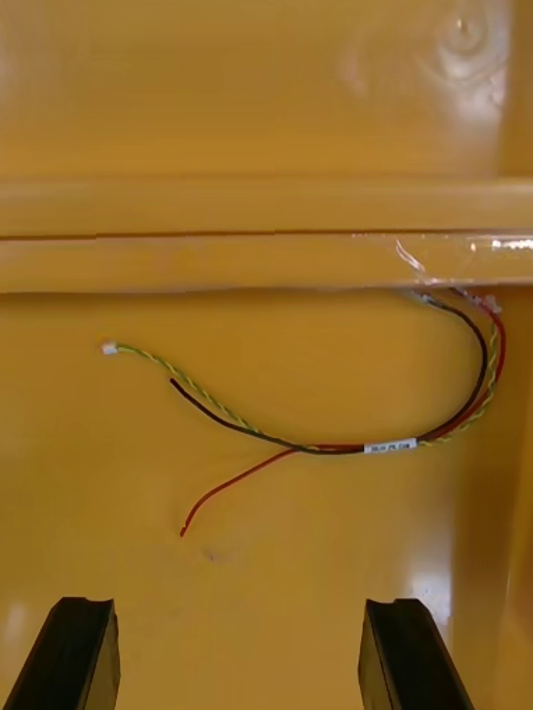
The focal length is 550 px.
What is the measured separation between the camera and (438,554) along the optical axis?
0.269m

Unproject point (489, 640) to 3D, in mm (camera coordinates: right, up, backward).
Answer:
(113, -146, -286)

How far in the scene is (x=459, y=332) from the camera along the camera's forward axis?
0.796 ft

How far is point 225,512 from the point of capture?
9.90 inches

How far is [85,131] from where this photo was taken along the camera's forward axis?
0.679 feet

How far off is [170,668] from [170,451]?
0.380 ft

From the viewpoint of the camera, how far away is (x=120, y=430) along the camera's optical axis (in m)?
0.237

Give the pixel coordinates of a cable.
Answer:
[339, 449]

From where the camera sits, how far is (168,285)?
162 millimetres

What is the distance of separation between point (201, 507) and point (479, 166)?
188 millimetres

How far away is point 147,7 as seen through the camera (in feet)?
0.653

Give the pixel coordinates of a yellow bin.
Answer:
(254, 71)

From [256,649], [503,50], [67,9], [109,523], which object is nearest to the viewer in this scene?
[67,9]

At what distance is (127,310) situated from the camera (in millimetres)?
225

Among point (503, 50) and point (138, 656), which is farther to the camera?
point (138, 656)

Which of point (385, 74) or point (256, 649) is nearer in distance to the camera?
point (385, 74)

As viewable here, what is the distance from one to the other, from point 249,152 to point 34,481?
168mm

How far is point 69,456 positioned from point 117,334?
60 millimetres

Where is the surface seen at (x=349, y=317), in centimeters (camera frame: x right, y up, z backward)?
(3.5, 1.6, -23.6)
